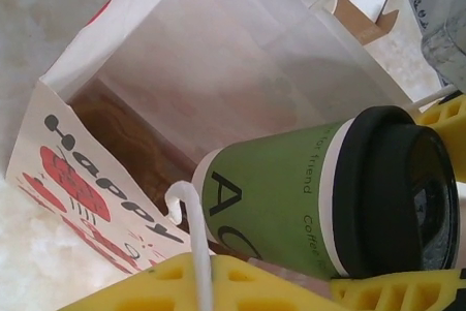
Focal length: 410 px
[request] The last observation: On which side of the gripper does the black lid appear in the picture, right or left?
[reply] right
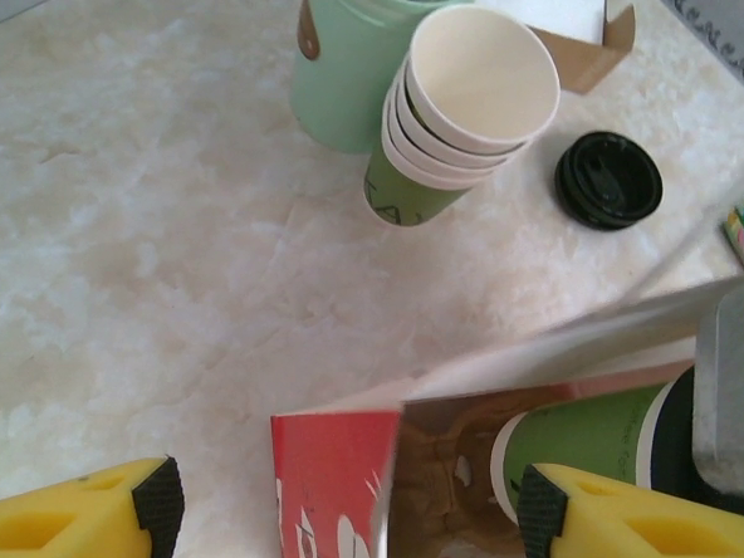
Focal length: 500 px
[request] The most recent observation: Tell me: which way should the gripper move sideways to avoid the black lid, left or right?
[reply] left
